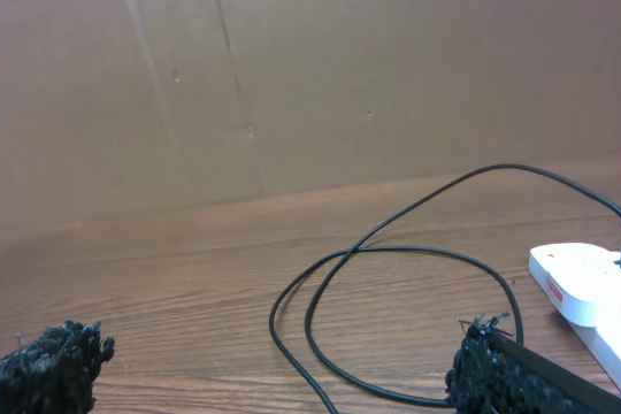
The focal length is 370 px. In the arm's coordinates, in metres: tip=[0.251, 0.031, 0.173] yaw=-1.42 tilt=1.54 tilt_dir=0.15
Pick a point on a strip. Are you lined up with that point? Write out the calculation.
Strip: pixel (596, 286)
Going straight down, the gripper lands: below the picture
Offset right in the picture ≈ 0.197 m
Offset up in the picture ≈ 0.137 m
Picture right, in the arm's axes = (cos(yaw), sin(yaw)) = (cos(-1.42), sin(-1.42)) = (0.150, -0.989)
Picture up, in the arm's axes = (-sin(yaw), cos(yaw)) = (0.989, 0.150)
Move = offset right × picture right + offset up × picture up = 0.197 × (0.150, -0.989) + 0.137 × (0.989, 0.150) = (0.165, -0.174) m
New position = tip + move = (0.251, 0.031) + (0.165, -0.174) = (0.416, -0.143) m
Distance to move = √(0.165² + (-0.174)²) = 0.240 m
Lined up (within 0.02 m)? 0.240 ≥ 0.02, so no
